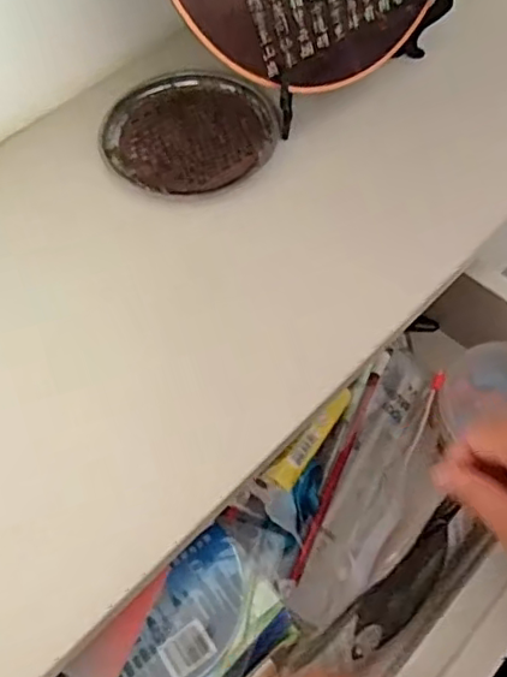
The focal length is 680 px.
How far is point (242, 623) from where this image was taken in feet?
1.466

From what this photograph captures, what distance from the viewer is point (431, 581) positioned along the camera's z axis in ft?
1.605

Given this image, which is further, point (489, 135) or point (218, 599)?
point (489, 135)

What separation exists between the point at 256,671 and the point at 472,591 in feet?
0.489

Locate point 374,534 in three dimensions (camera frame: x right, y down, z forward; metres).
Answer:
(0.096, 0.155, 0.550)

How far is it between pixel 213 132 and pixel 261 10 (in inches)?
4.67

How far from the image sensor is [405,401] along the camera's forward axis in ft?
1.905

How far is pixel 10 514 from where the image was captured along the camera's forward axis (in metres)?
0.536

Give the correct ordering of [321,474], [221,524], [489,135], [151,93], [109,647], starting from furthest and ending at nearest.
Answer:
[489,135], [151,93], [321,474], [221,524], [109,647]

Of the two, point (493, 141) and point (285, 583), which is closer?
point (285, 583)

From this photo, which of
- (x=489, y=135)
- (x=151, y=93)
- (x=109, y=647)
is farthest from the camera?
(x=489, y=135)

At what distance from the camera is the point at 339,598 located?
1.706ft

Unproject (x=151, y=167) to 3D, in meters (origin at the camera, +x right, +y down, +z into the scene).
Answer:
(-0.086, -0.144, 0.564)

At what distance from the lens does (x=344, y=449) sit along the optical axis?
0.550 metres

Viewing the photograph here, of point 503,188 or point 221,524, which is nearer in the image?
point 221,524

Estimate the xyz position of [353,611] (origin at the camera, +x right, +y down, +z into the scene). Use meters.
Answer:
(0.066, 0.179, 0.456)

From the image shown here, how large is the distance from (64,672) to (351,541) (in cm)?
23.1

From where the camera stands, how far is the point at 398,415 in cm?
57.8

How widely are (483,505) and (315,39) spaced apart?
1.232ft

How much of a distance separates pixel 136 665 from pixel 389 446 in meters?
0.261

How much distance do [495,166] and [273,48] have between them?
0.402 meters

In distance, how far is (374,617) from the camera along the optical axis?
468 millimetres

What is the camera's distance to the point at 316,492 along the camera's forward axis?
1.734 feet
